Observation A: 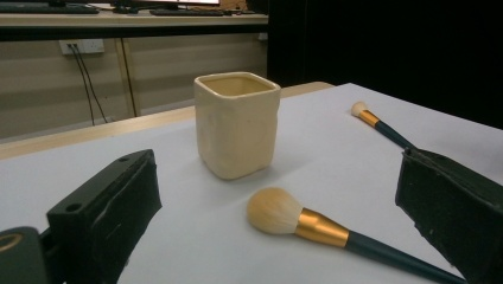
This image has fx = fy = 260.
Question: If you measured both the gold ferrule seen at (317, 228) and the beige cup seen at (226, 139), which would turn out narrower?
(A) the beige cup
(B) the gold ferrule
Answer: B

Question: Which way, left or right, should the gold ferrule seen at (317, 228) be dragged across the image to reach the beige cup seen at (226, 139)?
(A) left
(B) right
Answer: A

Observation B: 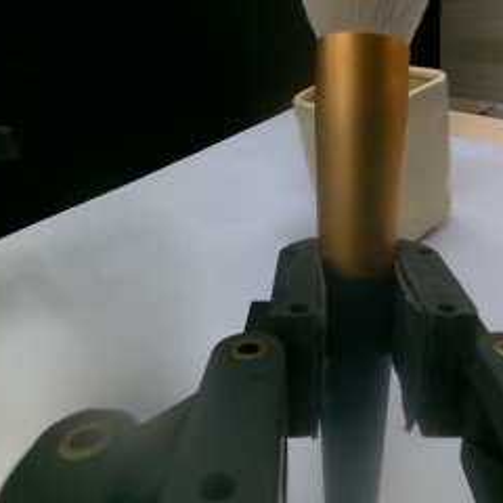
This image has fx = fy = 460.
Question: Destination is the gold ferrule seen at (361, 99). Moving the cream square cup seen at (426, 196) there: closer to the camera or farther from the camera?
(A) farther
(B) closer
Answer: B

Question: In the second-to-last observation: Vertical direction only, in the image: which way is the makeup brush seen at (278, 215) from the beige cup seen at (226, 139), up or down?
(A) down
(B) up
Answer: A

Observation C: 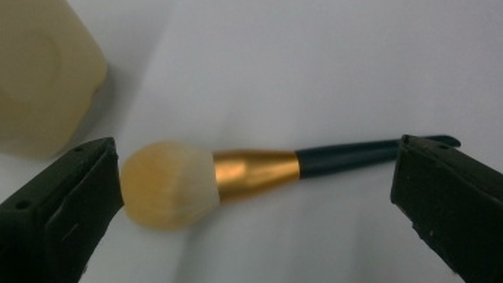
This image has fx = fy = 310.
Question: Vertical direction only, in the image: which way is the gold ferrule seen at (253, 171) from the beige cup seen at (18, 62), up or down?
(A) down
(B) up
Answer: A

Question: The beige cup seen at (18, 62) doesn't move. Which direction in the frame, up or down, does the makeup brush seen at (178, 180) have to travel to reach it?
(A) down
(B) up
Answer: B

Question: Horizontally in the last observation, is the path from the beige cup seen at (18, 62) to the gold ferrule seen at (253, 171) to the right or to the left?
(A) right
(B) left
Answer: A

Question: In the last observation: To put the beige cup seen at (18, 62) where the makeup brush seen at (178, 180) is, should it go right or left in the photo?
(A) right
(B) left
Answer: A

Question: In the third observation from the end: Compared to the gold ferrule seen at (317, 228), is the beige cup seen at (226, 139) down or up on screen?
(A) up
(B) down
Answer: A

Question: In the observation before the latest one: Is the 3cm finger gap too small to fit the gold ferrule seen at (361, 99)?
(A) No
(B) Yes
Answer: A

